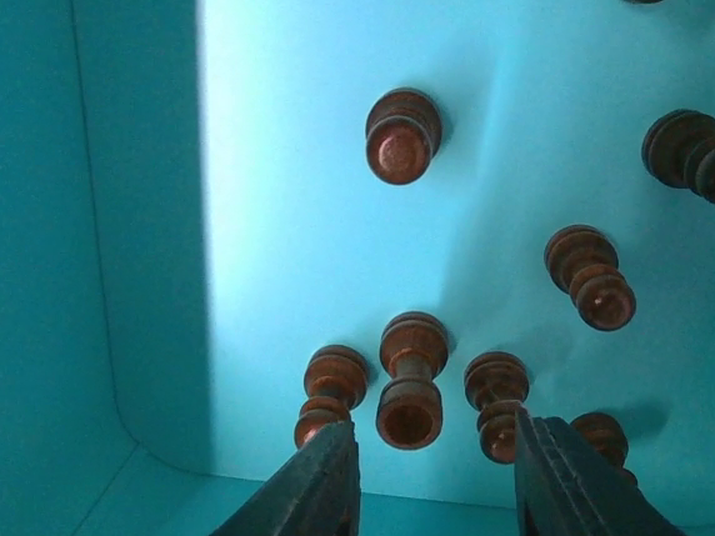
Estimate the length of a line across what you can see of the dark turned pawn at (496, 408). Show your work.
True size ≈ 2.7 cm
Edges: (496, 351), (496, 461)
Size in the image = 461 - 351 = 110 px
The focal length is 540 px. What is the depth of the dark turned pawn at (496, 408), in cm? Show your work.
Distance from the camera = focal length · true size / size in the image = 540 · 2.7 / 110 = 13.3 cm
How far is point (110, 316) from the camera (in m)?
0.130
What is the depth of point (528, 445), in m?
0.085
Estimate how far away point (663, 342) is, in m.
0.133
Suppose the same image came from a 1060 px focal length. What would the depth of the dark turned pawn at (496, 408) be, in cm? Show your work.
Distance from the camera = focal length · true size / size in the image = 1060 · 2.7 / 110 = 26.0 cm
